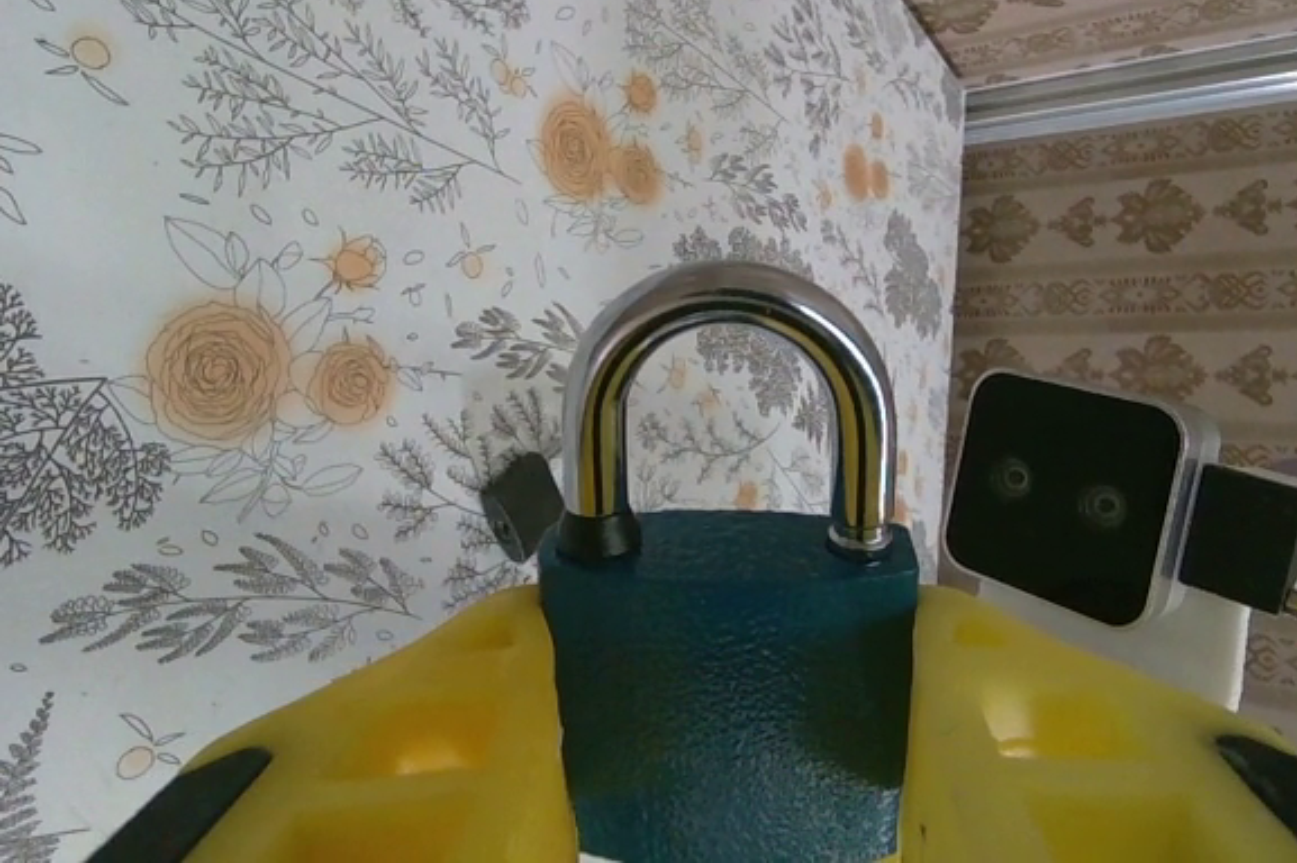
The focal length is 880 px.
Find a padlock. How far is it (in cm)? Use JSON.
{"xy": [736, 648], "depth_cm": 8.2}
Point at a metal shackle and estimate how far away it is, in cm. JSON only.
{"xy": [727, 291], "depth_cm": 7.7}
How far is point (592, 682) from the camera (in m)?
0.083
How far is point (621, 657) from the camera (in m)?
0.083
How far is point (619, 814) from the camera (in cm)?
8.6
